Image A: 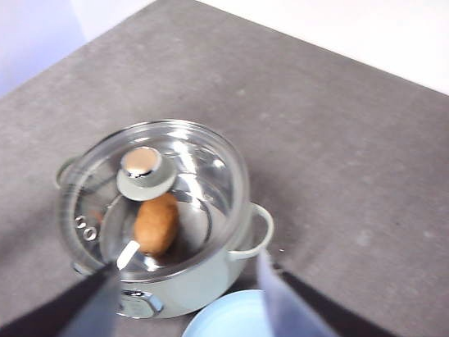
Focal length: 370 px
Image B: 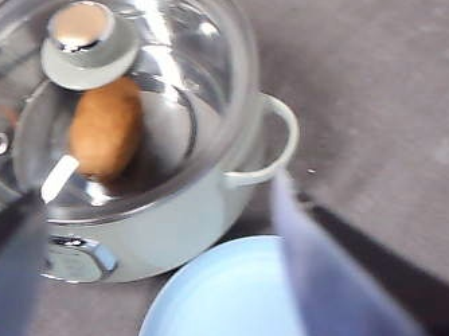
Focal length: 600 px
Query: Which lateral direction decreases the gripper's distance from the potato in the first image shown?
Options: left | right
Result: left
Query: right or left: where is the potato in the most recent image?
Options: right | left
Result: left
